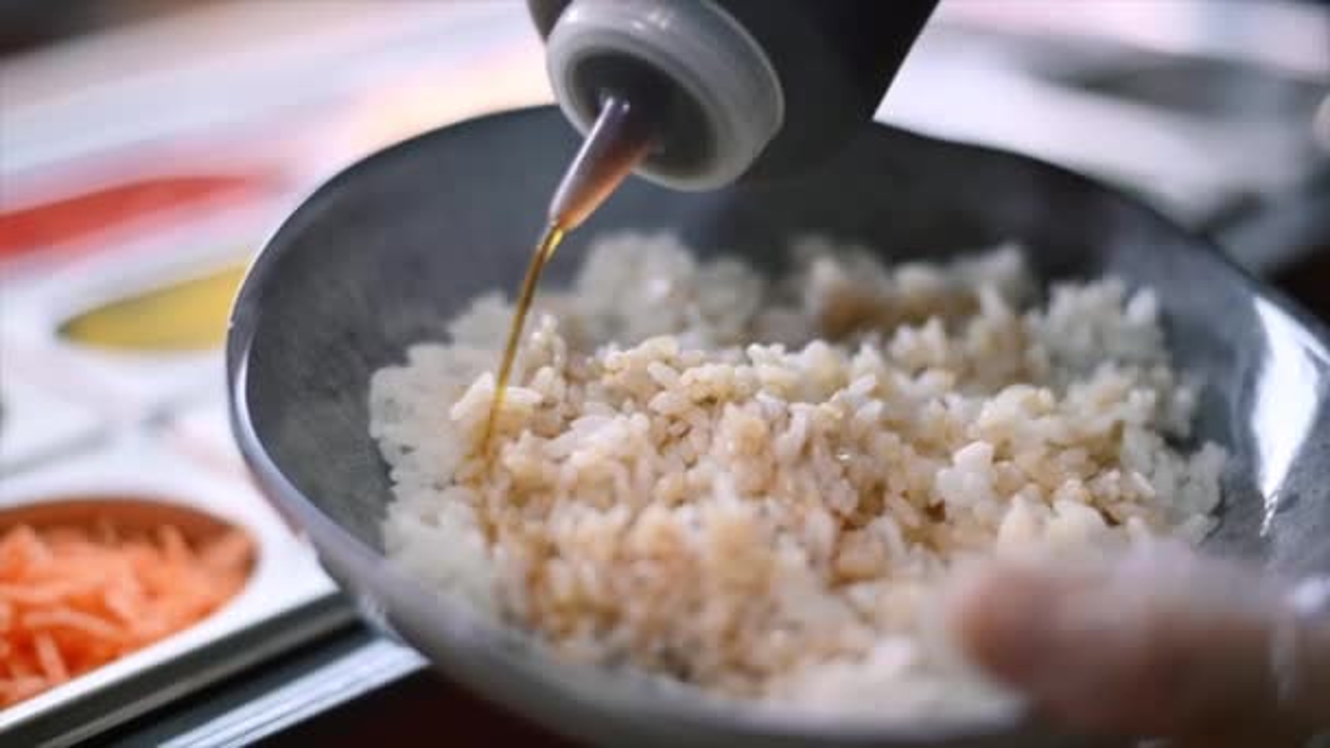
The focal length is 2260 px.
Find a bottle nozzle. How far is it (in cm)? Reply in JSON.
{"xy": [602, 160], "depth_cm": 35.6}
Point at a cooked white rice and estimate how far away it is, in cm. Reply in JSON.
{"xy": [784, 458], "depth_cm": 34.9}
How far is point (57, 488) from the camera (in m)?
0.44
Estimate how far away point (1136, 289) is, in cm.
43.2
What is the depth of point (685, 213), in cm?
45.5
